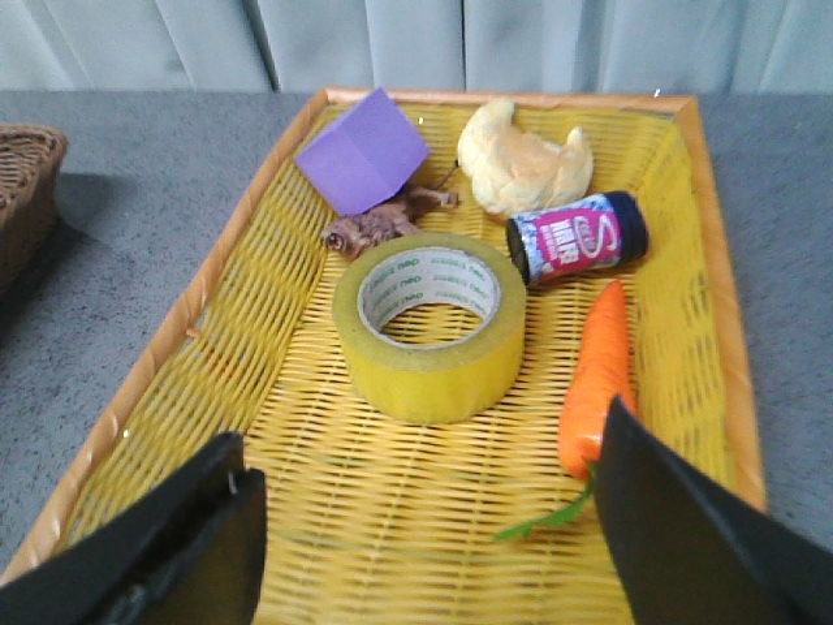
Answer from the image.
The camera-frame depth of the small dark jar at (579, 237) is 40 cm.
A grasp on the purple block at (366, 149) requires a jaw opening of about 8 cm.
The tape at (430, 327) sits 42 cm from the camera.
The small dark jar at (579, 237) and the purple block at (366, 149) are 15 cm apart.
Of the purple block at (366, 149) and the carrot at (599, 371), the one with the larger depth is the purple block.
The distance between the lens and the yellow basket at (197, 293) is 38 cm.
